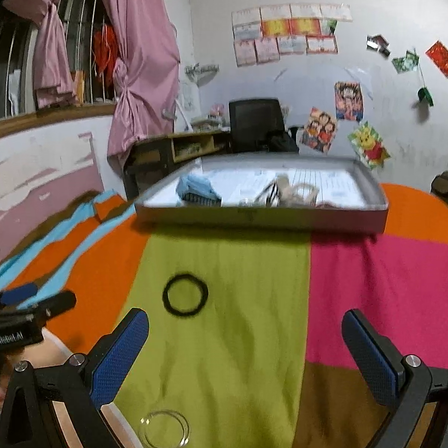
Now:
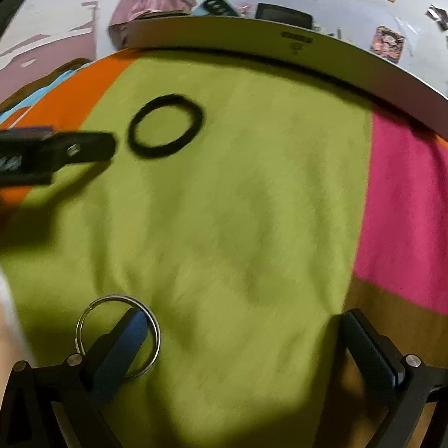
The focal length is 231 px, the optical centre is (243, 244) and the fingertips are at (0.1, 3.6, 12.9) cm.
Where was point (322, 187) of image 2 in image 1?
[279, 317]
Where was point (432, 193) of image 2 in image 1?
[360, 289]
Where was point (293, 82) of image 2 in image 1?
[255, 242]
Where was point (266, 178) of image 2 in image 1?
[248, 322]
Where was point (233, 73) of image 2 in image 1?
[216, 247]
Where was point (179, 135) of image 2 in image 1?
[197, 302]
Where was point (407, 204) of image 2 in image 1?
[336, 309]
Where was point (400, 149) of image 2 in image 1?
[332, 267]
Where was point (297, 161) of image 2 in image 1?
[263, 305]
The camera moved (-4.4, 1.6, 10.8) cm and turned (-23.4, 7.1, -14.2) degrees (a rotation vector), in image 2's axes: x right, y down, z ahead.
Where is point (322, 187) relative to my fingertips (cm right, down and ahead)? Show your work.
Match in image 1: (279, 317)
Lens distortion: small
With the camera's turn undone = (279, 317) rotated by (23.4, -7.1, 14.2) degrees = (242, 224)
Parallax in x = 242 - 322 = -80 px
Pixels from centre = 242 - 243 = -1 px
Depth = (focal length · move right - pixels from centre · move ahead) / parallax = (231 · (-4.4) - (-1) · 10.8) / (-80) = (-1016.4 - (-10.8)) / (-80) = -1005.6 / (-80) = 12.6 cm
Right of the camera ≈ 4.6 cm
Down from the camera ≈ -3.4 cm
Offset = (right, down, depth) - fingertips = (4.6, -3.4, 12.6) - (0.1, 3.6, 12.9) = (4.5, -7.0, -0.3) cm
Between the fingers? no
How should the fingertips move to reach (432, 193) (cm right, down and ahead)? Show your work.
Match in image 1: (360, 289)
Lens distortion: too large to triangulate
Depth by eye ≈ 11.8 cm
Right of the camera ≈ 13.2 cm
Down from the camera ≈ -3.6 cm
Offset = (right, down, depth) - fingertips = (13.2, -3.6, 11.8) - (0.1, 3.6, 12.9) = (13.1, -7.2, -1.1) cm
Between the fingers? no
